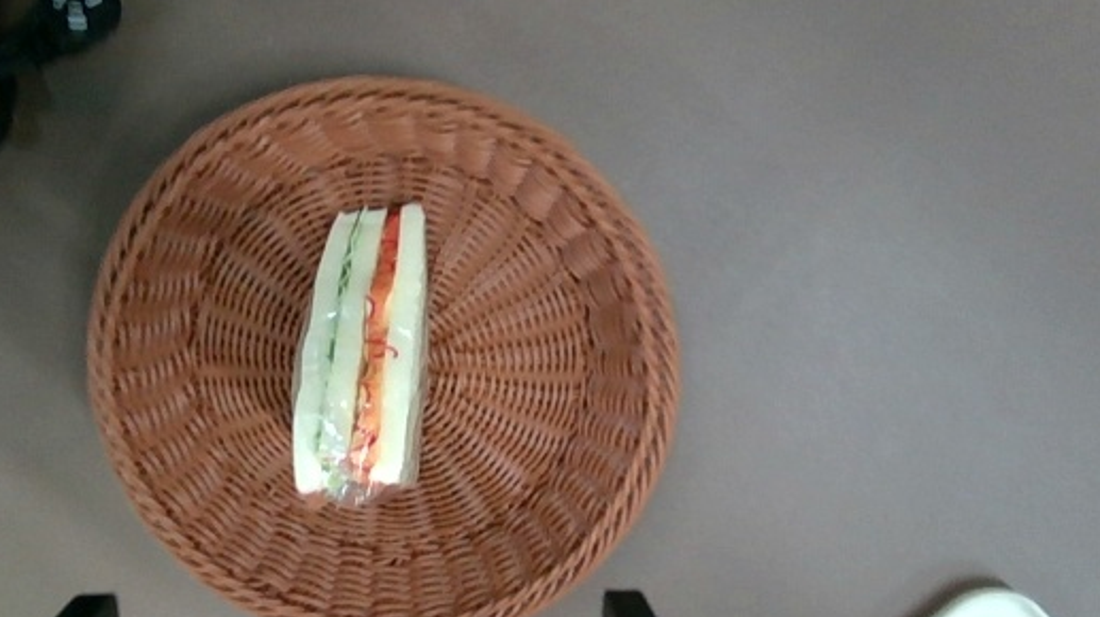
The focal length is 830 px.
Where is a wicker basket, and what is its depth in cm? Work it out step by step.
Position in the image: (184, 428)
Edges: (175, 154), (590, 569)
Size in pixels = √((590 - 175)² + (569 - 154)²) = 587 px
Physical size ≈ 29.0 cm
Distance from the camera = focal length × physical size / size in pixels = 830 × 29.0 / 587 = 41.0 cm
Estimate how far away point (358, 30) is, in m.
0.427
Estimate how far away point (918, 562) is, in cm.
48.1
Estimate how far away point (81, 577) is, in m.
0.499
